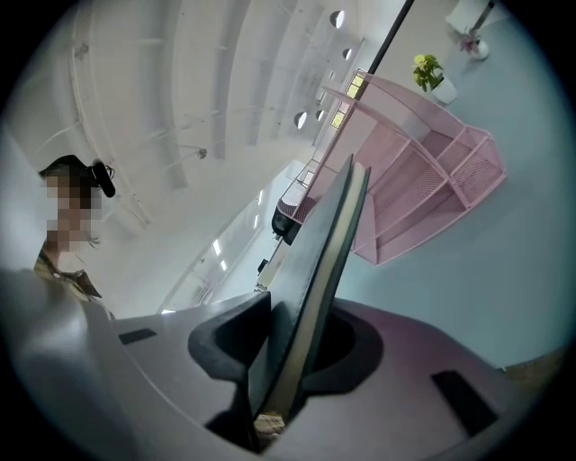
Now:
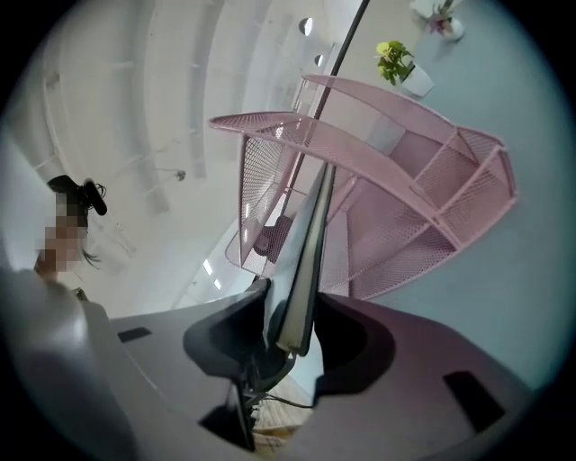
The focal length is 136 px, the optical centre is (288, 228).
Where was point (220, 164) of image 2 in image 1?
[240, 147]
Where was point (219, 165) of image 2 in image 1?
[238, 148]
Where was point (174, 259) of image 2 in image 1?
[186, 234]
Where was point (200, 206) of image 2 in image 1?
[216, 186]
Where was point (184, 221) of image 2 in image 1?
[199, 198]
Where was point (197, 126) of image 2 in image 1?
[221, 108]
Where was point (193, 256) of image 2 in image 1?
[205, 234]
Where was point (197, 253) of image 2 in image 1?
[209, 231]
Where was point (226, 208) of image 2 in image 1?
[241, 191]
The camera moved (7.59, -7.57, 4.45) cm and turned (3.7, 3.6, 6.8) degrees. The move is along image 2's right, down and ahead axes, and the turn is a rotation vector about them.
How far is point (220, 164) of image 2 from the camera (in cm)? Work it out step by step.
Match in image 1: (240, 147)
Lens distortion: too large to triangulate
Depth by eye ~ 345.6 cm
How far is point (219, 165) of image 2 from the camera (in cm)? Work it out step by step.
Match in image 1: (238, 148)
Lens distortion: too large to triangulate
Depth by eye ~ 342.4 cm
